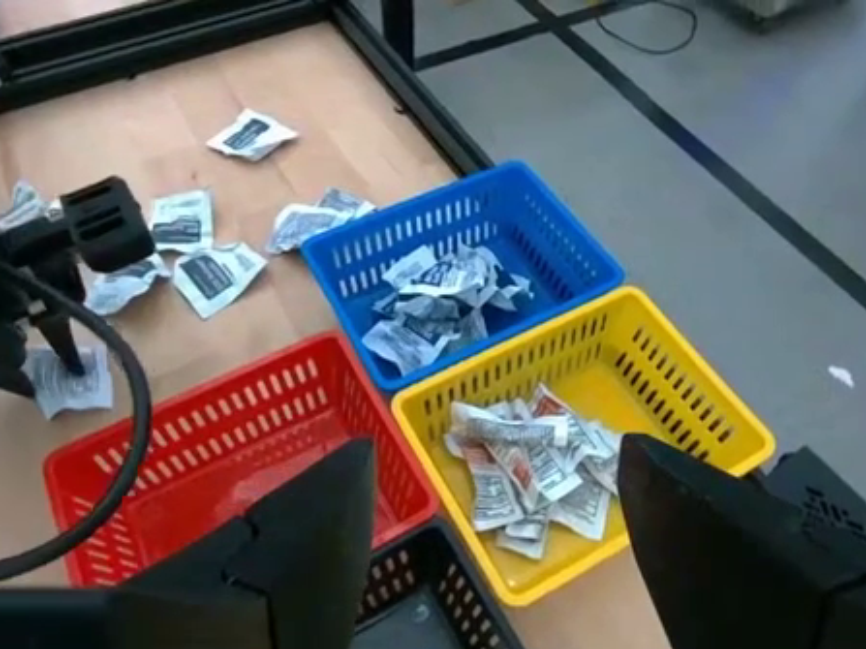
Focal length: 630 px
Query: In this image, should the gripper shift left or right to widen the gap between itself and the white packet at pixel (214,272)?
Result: right
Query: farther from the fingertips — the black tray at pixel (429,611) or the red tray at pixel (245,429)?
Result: the red tray
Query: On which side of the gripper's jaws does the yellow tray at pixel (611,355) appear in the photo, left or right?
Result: right
